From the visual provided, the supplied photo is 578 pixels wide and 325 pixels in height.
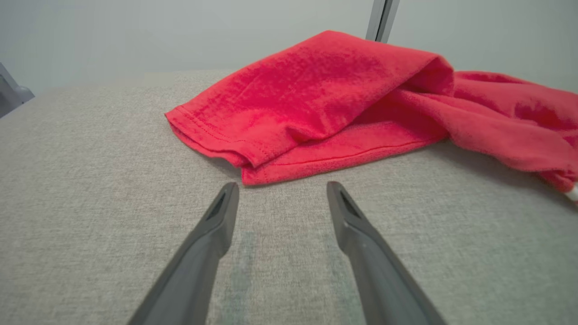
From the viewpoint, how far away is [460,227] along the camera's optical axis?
0.134 m

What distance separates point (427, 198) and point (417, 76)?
9.2 cm

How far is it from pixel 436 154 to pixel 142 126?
25.7 centimetres

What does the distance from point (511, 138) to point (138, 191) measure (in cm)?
25.8

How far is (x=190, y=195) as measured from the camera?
0.149 meters

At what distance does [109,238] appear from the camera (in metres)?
0.129

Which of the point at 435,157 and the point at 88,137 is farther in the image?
the point at 88,137

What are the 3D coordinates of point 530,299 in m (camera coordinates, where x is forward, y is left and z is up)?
(0.108, -0.127, -0.074)

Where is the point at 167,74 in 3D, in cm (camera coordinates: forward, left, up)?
(30.9, 16.8, 11.7)

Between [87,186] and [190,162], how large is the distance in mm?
73

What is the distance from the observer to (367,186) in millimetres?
155

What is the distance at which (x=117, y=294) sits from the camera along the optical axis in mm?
109

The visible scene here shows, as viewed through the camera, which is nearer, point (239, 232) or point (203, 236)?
point (203, 236)

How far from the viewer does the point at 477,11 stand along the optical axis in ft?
1.823

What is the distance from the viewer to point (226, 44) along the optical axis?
1.787ft

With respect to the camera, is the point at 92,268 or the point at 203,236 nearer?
the point at 203,236

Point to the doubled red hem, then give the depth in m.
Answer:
[271,154], 0.152 m

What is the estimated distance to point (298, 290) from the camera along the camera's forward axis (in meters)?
0.111
